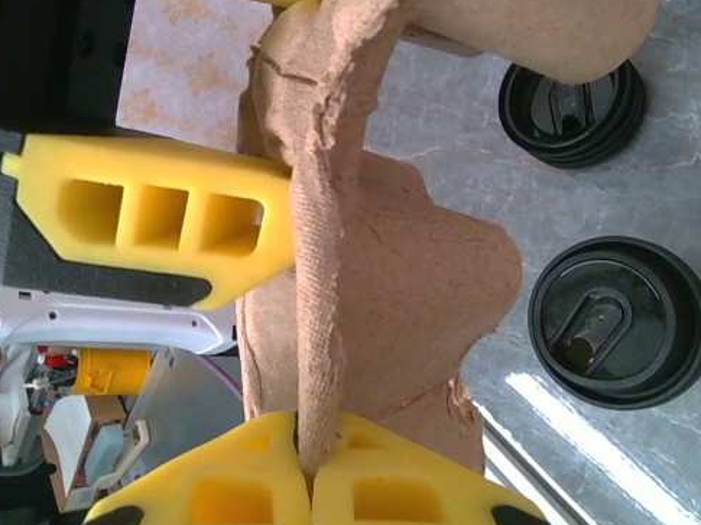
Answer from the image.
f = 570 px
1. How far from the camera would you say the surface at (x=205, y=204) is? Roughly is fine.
It's 9 cm away.
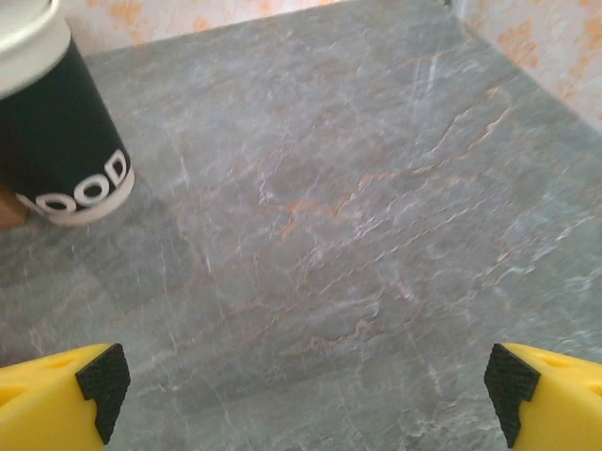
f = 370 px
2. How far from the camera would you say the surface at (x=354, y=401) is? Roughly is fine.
It's 16 cm away.
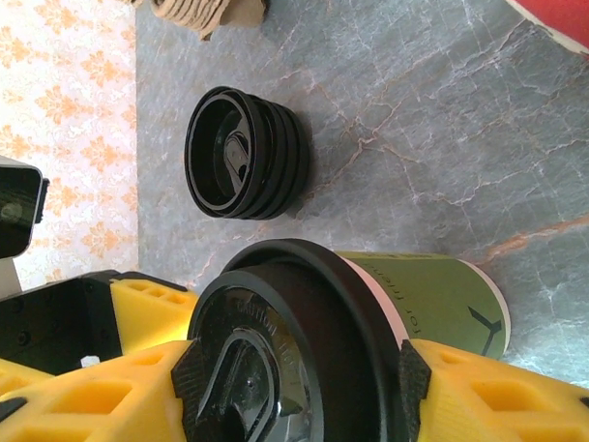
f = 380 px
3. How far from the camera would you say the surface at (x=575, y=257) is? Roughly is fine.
It's 15 cm away.
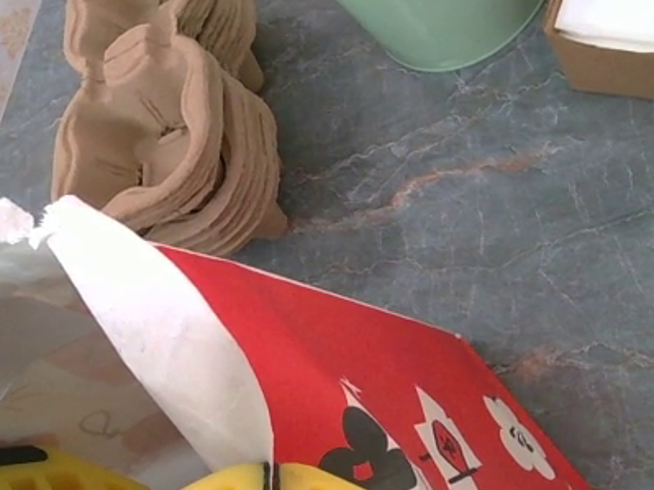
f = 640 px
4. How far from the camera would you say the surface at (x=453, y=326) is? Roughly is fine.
It's 33 cm away.
